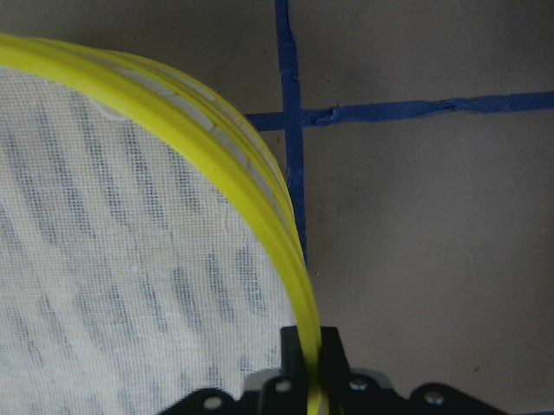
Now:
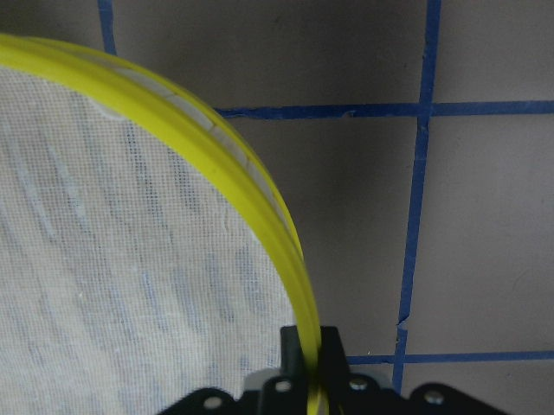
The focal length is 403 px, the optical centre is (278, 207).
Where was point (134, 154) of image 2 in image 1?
moved
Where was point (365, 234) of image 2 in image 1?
out of view
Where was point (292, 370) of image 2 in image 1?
on the gripper
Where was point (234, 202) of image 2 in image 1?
moved
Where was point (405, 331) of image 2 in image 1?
out of view
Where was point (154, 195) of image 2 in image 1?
moved
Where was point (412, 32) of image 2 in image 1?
out of view
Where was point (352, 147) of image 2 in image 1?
out of view
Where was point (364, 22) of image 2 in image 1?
out of view
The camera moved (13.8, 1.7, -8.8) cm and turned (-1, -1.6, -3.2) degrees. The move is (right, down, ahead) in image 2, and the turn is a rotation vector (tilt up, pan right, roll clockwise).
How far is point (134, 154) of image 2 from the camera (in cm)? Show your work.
In image 1: it moved, so can't triangulate
Depth by eye ≈ 17.4 cm
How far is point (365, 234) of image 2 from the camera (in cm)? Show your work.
In image 1: out of view, so can't triangulate
Depth by eye ≈ 34.3 cm
